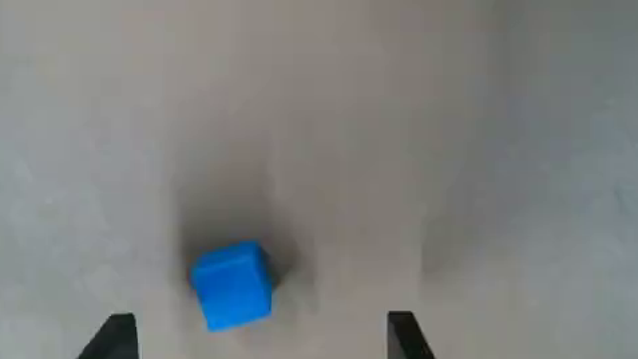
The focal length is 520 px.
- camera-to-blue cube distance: 161 millimeters
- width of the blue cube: 23 millimeters
